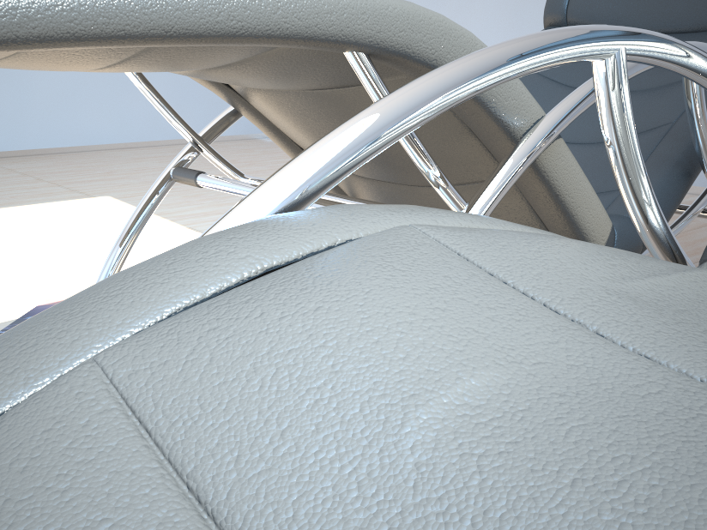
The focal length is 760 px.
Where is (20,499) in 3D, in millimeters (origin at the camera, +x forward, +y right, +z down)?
(258, -113, 80)

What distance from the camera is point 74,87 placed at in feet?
17.7

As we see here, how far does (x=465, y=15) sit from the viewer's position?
471cm

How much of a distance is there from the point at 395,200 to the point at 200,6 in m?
0.76

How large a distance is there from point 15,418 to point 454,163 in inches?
38.3

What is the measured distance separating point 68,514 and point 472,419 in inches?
5.5

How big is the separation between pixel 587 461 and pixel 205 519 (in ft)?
0.42

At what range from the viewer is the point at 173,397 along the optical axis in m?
0.30

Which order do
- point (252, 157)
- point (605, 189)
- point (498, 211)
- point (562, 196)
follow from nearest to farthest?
point (562, 196)
point (498, 211)
point (605, 189)
point (252, 157)

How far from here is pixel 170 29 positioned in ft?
2.36

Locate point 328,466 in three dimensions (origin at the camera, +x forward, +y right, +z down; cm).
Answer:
(26, -1, 7)

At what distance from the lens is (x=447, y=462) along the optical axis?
25 centimetres

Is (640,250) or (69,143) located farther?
(69,143)

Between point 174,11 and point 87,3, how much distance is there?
0.26ft

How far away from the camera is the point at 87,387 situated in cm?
31

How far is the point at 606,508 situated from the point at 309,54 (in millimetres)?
806

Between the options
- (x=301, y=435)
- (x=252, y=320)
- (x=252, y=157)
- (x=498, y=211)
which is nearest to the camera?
(x=301, y=435)

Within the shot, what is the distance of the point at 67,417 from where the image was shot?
0.29 meters

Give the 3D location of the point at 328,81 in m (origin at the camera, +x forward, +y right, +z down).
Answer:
(1.07, -0.04, -0.25)

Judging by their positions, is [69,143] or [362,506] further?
[69,143]

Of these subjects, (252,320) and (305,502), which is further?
(252,320)

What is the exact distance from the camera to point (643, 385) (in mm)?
288

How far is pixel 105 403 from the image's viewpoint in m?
0.30
